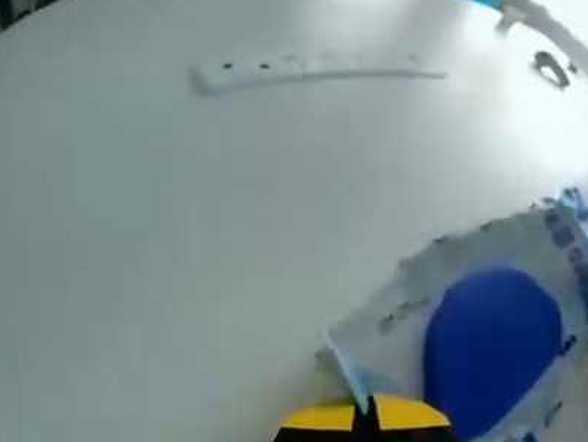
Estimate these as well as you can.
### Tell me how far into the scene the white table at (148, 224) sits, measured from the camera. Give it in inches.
It's 6.8 in away.

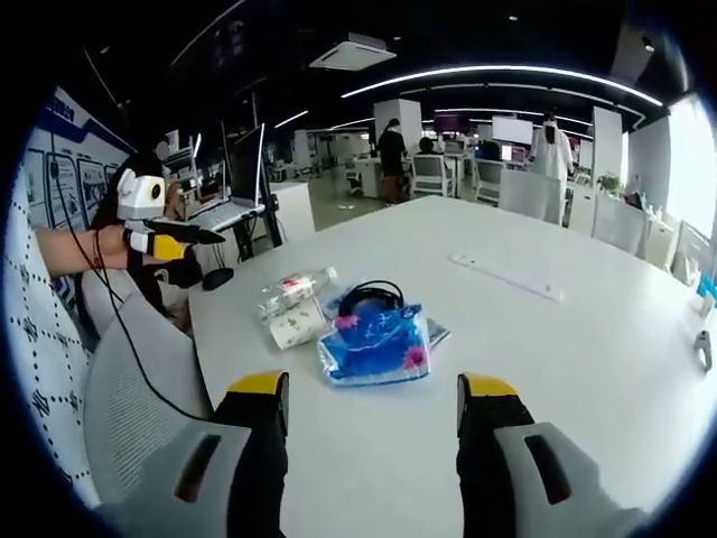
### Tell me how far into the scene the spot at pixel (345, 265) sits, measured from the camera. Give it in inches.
It's 22.9 in away.

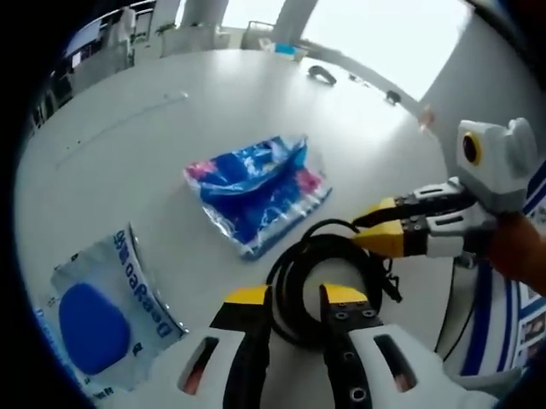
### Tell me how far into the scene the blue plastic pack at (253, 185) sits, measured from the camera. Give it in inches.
It's 6.1 in away.

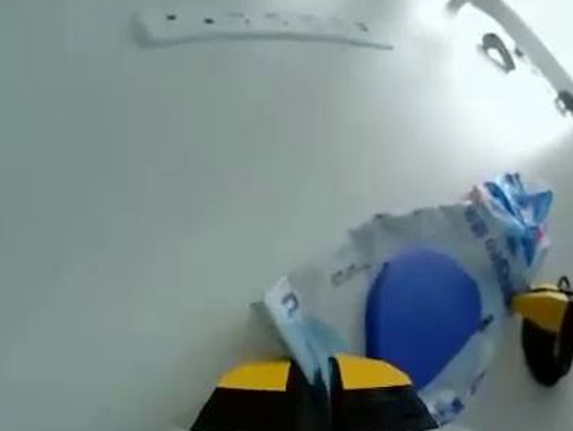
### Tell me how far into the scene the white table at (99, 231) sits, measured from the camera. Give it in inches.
It's 5.2 in away.

